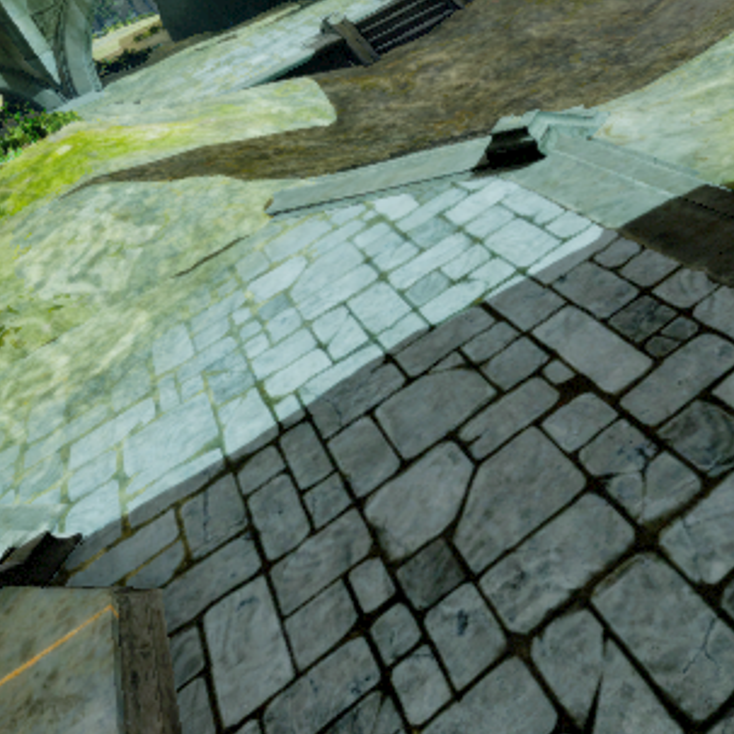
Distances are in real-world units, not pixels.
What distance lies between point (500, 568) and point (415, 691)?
0.77m

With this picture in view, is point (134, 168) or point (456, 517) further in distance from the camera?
point (134, 168)

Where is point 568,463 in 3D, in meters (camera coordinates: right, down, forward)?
(1.32, 0.60, 5.09)

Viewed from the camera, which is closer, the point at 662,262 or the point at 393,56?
the point at 662,262

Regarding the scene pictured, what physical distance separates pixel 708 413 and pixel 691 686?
1663 millimetres

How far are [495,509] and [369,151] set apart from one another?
9.09m

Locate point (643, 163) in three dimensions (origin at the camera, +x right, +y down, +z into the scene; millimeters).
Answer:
(2829, -2067, 7401)

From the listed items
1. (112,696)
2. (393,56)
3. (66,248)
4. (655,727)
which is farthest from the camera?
(393,56)

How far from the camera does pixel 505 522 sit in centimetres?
502

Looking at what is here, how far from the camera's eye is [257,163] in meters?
13.2

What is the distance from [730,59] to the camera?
9.76 m

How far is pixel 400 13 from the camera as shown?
61.8 feet

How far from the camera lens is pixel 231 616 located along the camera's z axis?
5628 mm

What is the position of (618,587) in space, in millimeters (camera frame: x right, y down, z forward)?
(1374, 1151, 4315)

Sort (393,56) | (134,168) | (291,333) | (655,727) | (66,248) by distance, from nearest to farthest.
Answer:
(655,727)
(291,333)
(66,248)
(134,168)
(393,56)

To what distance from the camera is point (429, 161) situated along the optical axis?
9.70 meters

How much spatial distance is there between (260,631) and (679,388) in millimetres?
3053

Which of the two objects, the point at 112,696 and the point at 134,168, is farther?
the point at 134,168

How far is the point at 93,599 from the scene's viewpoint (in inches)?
234

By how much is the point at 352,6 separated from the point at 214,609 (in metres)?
19.4

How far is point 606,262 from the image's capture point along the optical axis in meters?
6.45

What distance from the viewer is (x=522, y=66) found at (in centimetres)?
1424

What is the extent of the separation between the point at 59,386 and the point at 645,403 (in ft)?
22.5
